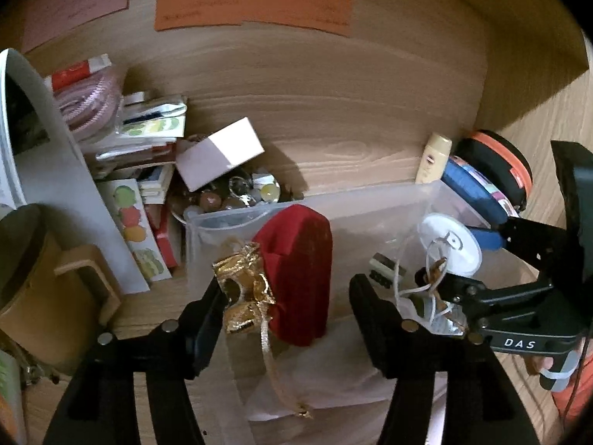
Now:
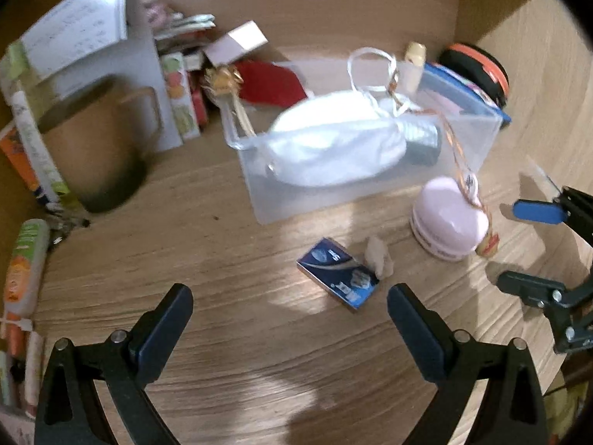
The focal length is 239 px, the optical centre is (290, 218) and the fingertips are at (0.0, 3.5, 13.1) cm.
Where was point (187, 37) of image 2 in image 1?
[140, 156]
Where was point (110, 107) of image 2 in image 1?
[46, 290]
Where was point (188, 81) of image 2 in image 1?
[148, 220]
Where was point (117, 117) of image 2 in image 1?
[57, 295]
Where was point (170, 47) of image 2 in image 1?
[117, 169]
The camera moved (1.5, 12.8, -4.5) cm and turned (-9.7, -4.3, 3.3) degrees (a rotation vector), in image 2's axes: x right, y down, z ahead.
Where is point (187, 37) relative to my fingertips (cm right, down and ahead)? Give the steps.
Same point in image 1: (140, 156)
Lens distortion: too large to triangulate
Depth ≈ 17.3 cm
Right of the camera ≈ -10.5 cm
Down from the camera ≈ -18.3 cm
Offset = (right, down, depth) - fingertips = (-10.5, -18.3, 17.3) - (0.0, 3.5, 13.1) = (-10.5, -21.8, 4.2) cm
Is that point where the fingertips would close? no
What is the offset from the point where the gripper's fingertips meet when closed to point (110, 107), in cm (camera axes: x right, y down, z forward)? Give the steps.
Same point in image 1: (46, 290)
Lens distortion: too large to triangulate
Depth ≈ 13.9 cm
Right of the camera ≈ -14.9 cm
Down from the camera ≈ -9.2 cm
Offset = (right, down, depth) - fingertips = (-14.9, -9.2, 13.9) - (0.0, 3.5, 13.1) = (-14.9, -12.7, 0.8) cm
Is that point where the fingertips would close? no
